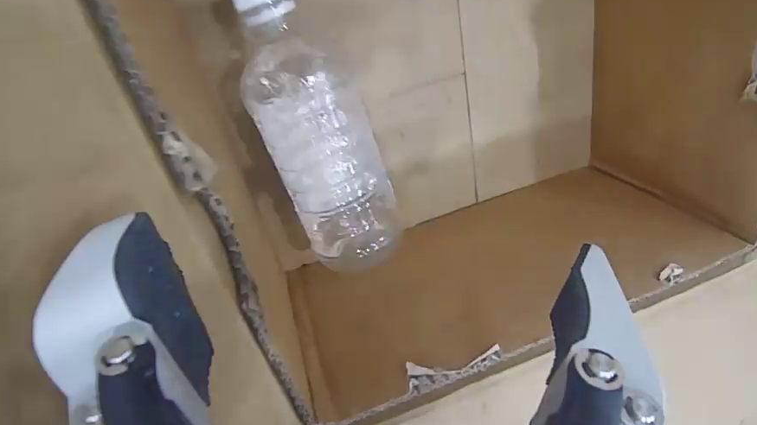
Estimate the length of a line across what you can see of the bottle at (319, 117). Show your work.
Actual span ≈ 6.3 cm
Opposite edges: (264, 143), (360, 99)
Span in the image = √((360 - 264)² + (143 - 99)²) = 106 px
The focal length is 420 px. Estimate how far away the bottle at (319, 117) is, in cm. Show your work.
Distance = focal length · actual span / span in the image = 420 · 6.3 / 106 = 25.0 cm
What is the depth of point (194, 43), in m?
0.25
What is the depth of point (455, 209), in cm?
35.2
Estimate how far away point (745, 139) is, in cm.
23.3
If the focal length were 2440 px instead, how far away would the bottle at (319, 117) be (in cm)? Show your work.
Distance = focal length · actual span / span in the image = 2440 · 6.3 / 106 = 145.0 cm
